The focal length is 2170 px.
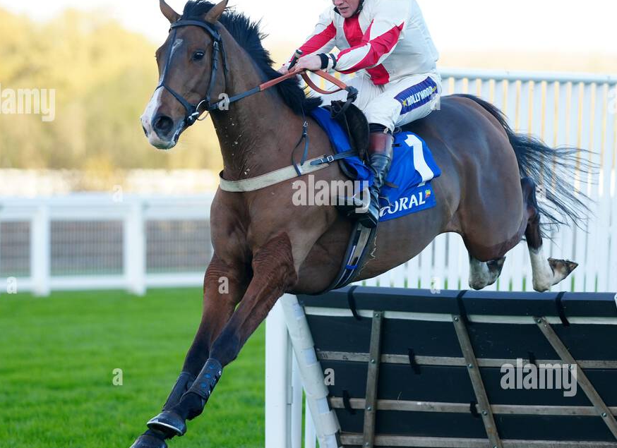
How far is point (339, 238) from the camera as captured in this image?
9.69 m

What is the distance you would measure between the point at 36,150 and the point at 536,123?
44.5m

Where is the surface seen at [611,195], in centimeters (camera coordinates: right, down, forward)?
(184, -18, 1314)

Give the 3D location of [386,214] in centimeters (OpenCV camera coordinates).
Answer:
(36, -4, 1004)

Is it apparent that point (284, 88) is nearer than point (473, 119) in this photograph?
Yes

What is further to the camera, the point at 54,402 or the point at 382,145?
the point at 54,402

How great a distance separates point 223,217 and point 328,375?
2.78 meters

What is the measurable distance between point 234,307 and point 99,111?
1979 inches

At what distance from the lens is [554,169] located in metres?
12.5

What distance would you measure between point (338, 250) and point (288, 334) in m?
2.54

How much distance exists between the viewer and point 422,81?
1080 cm

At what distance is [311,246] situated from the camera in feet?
31.0

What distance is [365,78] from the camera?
1094cm

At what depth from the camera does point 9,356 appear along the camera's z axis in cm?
2109

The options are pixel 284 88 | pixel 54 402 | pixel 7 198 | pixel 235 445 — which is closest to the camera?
pixel 284 88

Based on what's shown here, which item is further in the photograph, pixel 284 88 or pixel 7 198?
pixel 7 198

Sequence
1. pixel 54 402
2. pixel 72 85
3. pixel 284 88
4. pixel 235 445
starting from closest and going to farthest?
pixel 284 88
pixel 235 445
pixel 54 402
pixel 72 85

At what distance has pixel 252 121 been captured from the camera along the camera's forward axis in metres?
9.37

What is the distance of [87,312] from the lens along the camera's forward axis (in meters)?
27.2

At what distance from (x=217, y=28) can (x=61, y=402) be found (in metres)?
8.42

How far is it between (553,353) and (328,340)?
4.88 ft

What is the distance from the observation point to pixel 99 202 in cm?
2964

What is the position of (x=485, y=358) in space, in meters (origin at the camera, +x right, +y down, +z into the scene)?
(0.90, 0.69, 11.08)
